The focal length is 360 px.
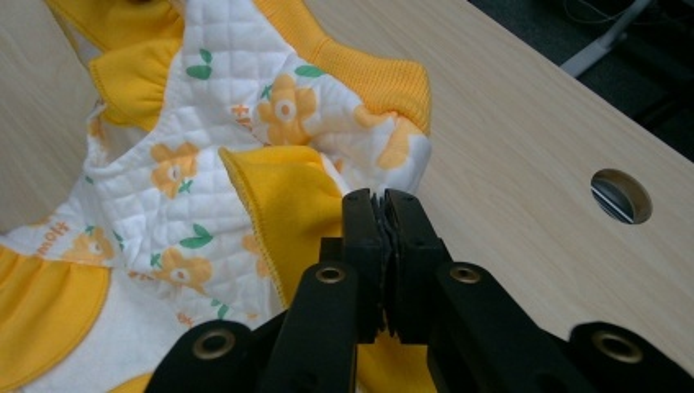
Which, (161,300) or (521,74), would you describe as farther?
(521,74)

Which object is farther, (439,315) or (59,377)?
(59,377)

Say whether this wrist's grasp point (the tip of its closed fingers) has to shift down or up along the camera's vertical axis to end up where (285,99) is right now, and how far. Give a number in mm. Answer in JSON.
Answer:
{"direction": "up", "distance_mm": 39}

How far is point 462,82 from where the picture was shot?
320mm

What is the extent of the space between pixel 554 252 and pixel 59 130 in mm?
364

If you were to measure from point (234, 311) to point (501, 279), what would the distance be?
17.4 cm

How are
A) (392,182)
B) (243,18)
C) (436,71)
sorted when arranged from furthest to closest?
(436,71) > (243,18) > (392,182)

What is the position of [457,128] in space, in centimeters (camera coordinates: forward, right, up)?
(29.5, 9.2, 5.6)

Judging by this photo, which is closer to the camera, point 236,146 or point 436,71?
point 236,146

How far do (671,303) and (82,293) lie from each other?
1.247 feet

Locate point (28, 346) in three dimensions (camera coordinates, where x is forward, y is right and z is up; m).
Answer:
(0.188, -0.168, -0.080)

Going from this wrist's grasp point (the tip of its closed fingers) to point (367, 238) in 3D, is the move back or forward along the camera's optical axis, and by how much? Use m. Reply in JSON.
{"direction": "back", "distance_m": 0.035}

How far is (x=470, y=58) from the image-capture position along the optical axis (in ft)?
1.104

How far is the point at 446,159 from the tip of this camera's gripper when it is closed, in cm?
18.4

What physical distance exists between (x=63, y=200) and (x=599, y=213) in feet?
1.258

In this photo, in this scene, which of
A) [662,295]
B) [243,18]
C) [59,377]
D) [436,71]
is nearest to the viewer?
[243,18]

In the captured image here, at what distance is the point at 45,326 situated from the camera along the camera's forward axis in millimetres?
192

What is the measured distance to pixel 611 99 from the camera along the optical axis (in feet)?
4.185

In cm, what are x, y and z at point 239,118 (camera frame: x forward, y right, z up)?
(13.9, -4.2, 3.0)

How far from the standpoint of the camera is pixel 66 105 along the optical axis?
26.2 centimetres

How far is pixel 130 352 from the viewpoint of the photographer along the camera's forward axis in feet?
0.617

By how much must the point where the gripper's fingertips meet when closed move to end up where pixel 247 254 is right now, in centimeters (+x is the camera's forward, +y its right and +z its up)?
(4.2, -5.2, -1.9)

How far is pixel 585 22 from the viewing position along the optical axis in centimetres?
146.8

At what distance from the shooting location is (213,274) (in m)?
0.159

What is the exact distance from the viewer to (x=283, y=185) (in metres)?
0.094

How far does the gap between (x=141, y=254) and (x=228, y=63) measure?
10.1cm

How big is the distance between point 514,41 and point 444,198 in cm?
20.8
